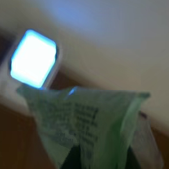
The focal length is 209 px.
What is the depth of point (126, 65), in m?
0.456
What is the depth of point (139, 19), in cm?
36.0
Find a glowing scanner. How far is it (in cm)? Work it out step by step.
Location: (33, 63)
Opposite edges: (7, 106), (45, 37)
Apparent span = sqrt((45 - 7)^2 + (106 - 37)^2) = 79 px
Actual span ≈ 15.3 cm
Distance from the camera = focal length * actual span / apparent span = 209 * 15.3 / 79 = 40.5 cm
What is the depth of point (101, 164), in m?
0.072
